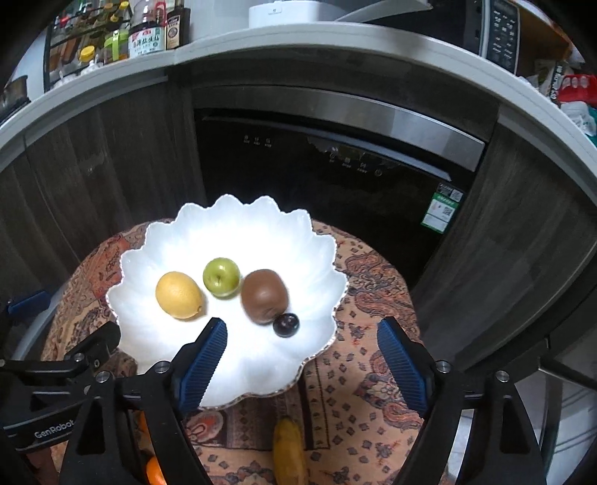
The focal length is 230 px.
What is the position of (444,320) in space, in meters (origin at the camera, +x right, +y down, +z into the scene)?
(0.350, 0.157, 0.472)

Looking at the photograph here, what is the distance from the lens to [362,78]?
251 mm

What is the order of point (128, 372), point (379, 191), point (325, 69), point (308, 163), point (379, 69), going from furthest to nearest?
point (308, 163) > point (379, 191) > point (325, 69) > point (379, 69) > point (128, 372)

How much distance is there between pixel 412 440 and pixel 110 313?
1.404ft

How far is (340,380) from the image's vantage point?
0.23 metres

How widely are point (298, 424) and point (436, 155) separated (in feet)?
1.28

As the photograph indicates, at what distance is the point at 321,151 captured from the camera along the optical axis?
14.55 inches

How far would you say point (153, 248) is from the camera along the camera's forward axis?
10.96 inches

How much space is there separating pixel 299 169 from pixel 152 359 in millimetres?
390

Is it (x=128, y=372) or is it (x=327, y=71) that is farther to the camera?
(x=327, y=71)

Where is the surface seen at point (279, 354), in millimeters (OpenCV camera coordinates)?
(-24, 106, 233)

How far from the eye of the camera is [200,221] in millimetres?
322

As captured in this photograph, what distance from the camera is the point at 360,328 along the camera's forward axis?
0.27 metres

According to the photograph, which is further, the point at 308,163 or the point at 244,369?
the point at 308,163

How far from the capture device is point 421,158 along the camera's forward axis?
294 mm

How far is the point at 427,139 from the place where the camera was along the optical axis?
26.5 centimetres

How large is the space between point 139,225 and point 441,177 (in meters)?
0.56

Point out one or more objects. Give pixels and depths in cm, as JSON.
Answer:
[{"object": "banana", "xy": [289, 448], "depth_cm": 15.5}]
